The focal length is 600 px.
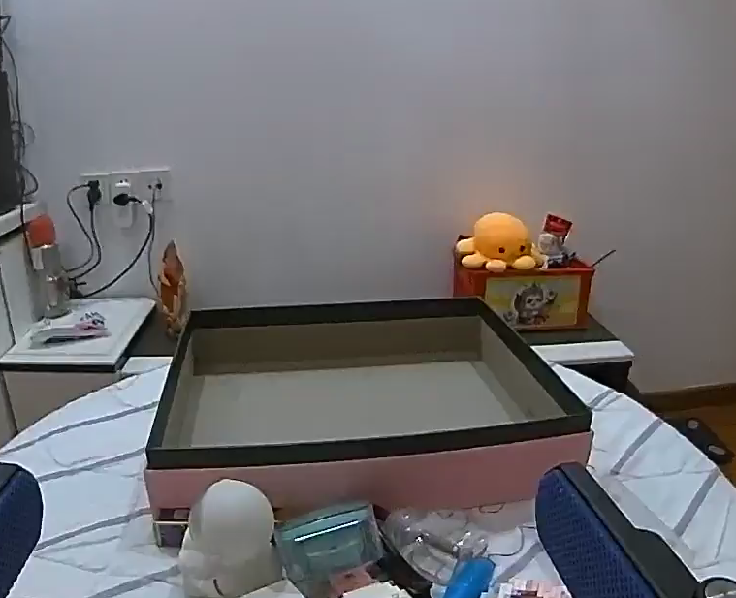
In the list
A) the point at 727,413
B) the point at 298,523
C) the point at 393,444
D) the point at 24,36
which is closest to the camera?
the point at 298,523

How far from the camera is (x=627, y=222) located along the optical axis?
1613 millimetres

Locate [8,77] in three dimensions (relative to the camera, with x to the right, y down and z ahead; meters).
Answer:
(-0.897, -0.574, 1.245)

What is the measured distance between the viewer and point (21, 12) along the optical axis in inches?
49.05

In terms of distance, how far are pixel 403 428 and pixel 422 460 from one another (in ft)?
0.336

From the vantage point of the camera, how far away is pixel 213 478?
32.7cm

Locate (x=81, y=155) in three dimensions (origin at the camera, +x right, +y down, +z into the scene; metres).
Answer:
(-0.732, -0.376, 1.392)

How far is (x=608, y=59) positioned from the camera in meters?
1.462

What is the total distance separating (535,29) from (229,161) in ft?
2.877

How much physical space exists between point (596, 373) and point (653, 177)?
650 millimetres

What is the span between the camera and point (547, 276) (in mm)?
1402

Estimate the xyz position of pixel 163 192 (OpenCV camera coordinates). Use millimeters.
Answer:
(-518, -275, 1449)

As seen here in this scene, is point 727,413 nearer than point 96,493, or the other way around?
point 96,493

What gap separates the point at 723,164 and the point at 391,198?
1.071m

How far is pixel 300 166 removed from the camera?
147.1 cm

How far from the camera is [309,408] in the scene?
18.71 inches

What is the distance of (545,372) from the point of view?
17.07 inches

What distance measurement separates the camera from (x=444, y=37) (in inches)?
55.36

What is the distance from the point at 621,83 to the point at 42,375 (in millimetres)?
1652

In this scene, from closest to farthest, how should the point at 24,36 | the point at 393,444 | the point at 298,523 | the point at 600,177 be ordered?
the point at 298,523 < the point at 393,444 < the point at 24,36 < the point at 600,177

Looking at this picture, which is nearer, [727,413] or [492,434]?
[492,434]

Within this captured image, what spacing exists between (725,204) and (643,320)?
463 millimetres

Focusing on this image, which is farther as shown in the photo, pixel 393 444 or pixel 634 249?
pixel 634 249
